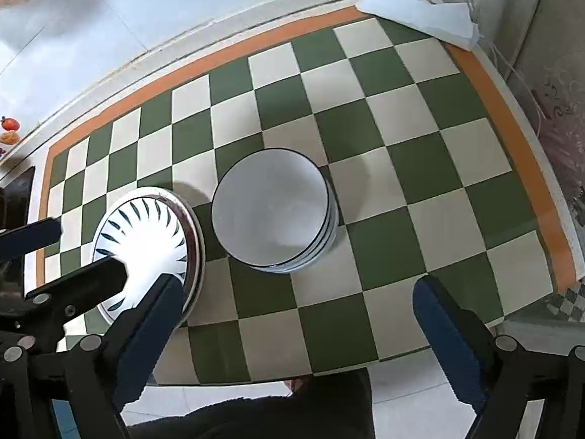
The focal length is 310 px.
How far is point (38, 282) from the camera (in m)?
0.45
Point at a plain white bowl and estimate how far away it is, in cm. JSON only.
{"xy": [272, 198], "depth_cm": 28.6}
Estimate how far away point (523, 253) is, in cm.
27.4
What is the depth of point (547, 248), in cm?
26.5
